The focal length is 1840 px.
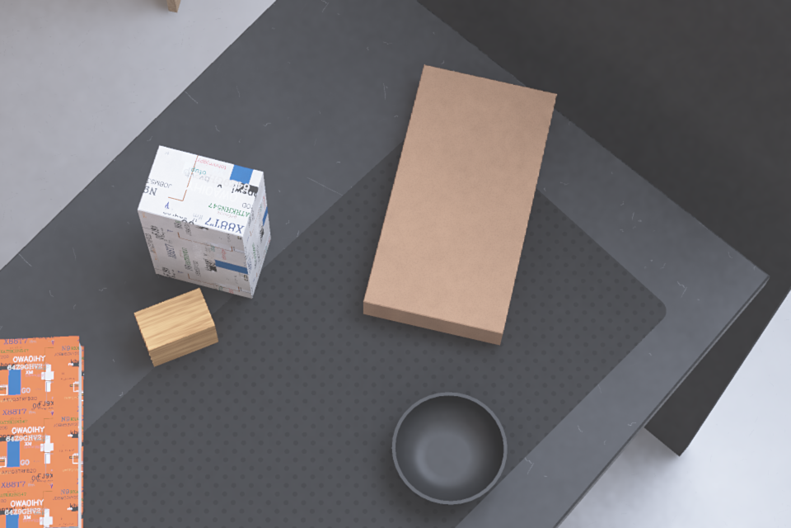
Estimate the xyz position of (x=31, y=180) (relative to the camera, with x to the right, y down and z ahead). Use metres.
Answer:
(-0.548, -0.126, 2.773)

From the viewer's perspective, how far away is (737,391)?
2.679m

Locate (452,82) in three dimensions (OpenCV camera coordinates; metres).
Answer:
(0.055, -0.175, 1.772)

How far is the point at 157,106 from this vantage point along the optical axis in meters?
2.820

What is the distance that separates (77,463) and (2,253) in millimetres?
1151

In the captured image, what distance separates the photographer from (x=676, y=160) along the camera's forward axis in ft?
6.351

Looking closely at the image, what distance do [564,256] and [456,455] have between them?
222 millimetres

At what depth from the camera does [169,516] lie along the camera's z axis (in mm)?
1653

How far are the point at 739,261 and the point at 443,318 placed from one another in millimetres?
295

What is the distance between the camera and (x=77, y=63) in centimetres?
284.3

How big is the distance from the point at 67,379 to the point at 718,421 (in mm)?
1265

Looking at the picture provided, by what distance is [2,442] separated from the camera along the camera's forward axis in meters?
1.642

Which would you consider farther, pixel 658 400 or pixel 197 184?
pixel 658 400

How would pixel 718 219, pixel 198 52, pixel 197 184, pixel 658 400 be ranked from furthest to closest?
1. pixel 198 52
2. pixel 718 219
3. pixel 658 400
4. pixel 197 184

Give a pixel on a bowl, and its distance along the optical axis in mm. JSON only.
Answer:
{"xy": [449, 448], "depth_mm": 1676}

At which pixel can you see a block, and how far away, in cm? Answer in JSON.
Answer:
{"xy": [176, 327], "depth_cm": 166.5}

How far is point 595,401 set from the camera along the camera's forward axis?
1.699 m

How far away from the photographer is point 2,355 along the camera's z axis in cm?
167.0

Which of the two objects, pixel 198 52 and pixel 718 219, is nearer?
pixel 718 219
